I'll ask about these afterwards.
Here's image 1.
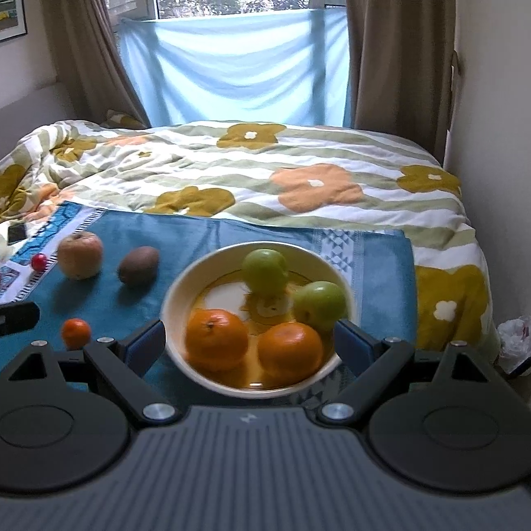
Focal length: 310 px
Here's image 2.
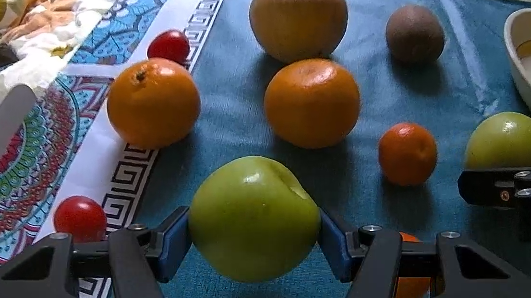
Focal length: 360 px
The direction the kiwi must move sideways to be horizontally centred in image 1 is right.
